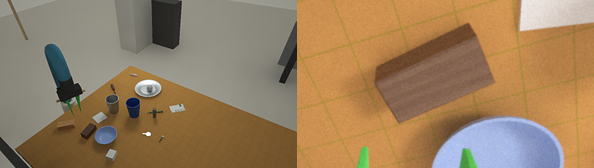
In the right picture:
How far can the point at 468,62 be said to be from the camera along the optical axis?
234 millimetres

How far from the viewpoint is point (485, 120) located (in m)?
0.26

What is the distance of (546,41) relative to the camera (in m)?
0.27

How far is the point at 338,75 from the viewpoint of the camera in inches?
10.24

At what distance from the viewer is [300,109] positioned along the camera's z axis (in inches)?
10.61

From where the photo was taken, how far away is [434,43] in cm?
24.7
